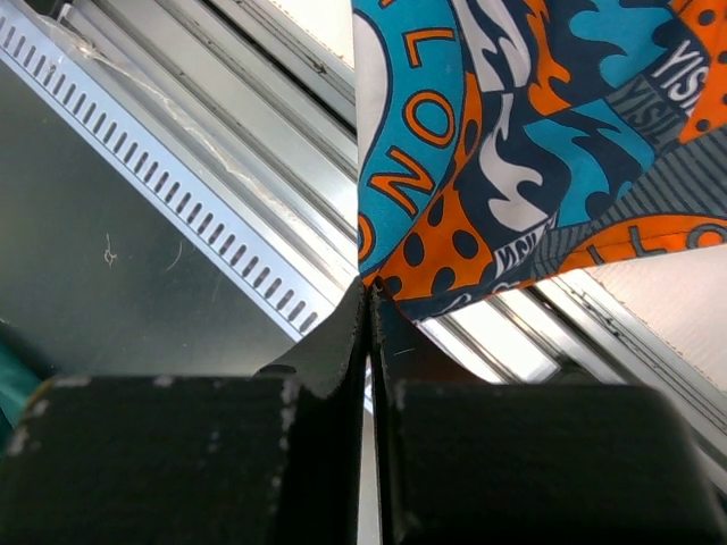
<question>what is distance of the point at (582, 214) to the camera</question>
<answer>24.2 centimetres.</answer>
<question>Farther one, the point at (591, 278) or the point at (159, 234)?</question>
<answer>The point at (159, 234).</answer>
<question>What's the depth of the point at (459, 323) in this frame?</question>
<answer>27.4 centimetres.</answer>
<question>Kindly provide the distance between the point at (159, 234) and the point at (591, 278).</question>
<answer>28.7 centimetres.</answer>
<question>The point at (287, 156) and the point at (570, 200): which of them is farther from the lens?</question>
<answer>The point at (287, 156).</answer>
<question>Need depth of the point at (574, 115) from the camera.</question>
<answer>24.0 centimetres.</answer>
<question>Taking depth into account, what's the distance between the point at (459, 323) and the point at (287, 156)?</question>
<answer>15.5 centimetres.</answer>
